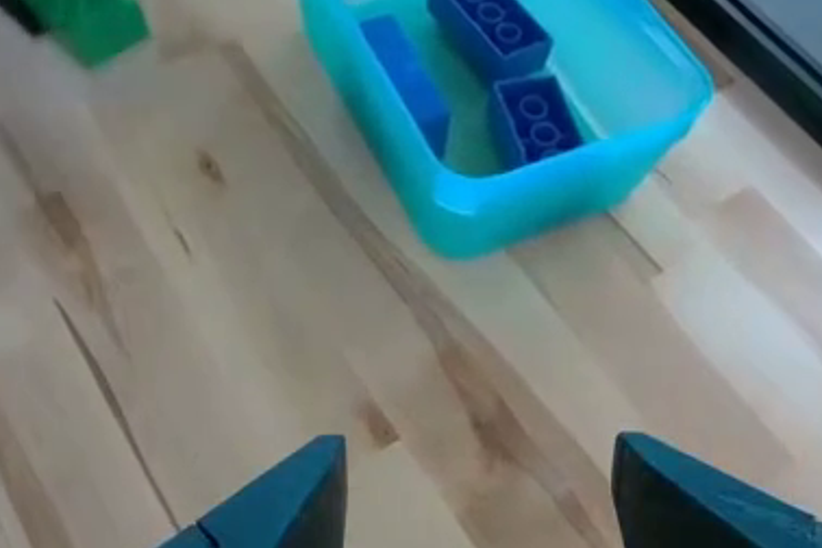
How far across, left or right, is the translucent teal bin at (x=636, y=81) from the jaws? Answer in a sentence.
Laterally, the translucent teal bin at (x=636, y=81) lies away from the gripper tips by 8.1 cm right.
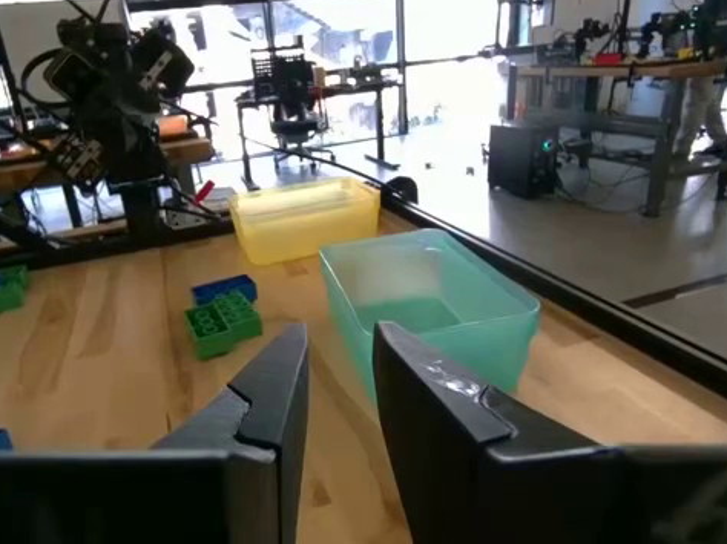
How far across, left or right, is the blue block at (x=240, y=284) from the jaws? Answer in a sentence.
Laterally, the blue block at (x=240, y=284) lies away from the gripper tips by 7.9 cm left.
